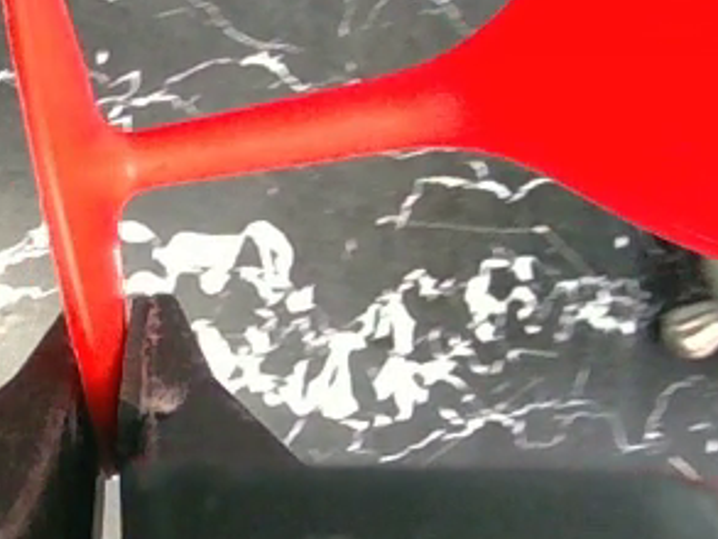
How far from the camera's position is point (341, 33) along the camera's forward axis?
0.353 metres

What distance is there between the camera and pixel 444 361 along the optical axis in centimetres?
39.4

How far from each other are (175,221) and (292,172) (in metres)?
0.050

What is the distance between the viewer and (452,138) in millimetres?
137

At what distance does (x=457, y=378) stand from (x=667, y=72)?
279mm

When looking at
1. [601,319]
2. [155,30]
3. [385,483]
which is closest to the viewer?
[385,483]

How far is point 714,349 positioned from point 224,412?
0.485 meters

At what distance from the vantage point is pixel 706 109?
127 millimetres

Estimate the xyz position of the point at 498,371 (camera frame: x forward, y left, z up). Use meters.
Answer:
(0.418, -0.050, -0.037)

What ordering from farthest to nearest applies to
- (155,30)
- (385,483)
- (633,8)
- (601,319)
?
1. (601,319)
2. (155,30)
3. (633,8)
4. (385,483)

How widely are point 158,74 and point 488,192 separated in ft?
0.523

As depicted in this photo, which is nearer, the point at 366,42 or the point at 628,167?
the point at 628,167

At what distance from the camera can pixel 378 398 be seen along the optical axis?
368mm

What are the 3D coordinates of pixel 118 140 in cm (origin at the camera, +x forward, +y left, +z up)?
(12.6, 2.9, 1.6)

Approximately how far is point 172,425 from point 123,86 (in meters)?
0.210

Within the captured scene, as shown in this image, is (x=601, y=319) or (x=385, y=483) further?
(x=601, y=319)

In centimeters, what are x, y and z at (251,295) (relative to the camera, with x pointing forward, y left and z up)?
(32.4, 3.4, -0.8)

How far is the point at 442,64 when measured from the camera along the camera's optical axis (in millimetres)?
137

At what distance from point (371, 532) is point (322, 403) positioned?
0.316 meters

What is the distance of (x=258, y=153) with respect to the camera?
0.433ft

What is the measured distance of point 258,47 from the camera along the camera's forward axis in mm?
326

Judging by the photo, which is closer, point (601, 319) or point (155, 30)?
point (155, 30)

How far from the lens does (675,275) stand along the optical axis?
519 mm
